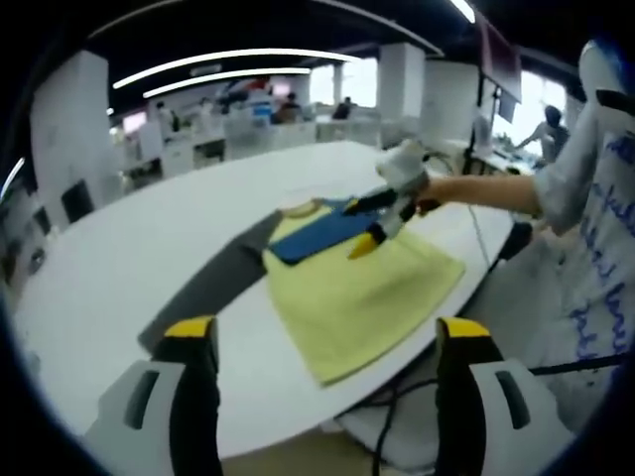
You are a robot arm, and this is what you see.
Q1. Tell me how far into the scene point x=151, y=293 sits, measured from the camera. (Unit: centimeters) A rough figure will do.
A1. The depth is 31 cm.

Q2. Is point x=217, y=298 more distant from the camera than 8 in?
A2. Yep

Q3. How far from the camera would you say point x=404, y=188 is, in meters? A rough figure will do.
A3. I'd estimate 0.30 m.

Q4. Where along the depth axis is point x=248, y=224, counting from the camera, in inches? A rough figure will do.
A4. The depth is 21 in.

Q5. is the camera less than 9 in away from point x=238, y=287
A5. Nope

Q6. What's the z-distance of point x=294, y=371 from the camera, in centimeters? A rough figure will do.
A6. 24 cm or so.

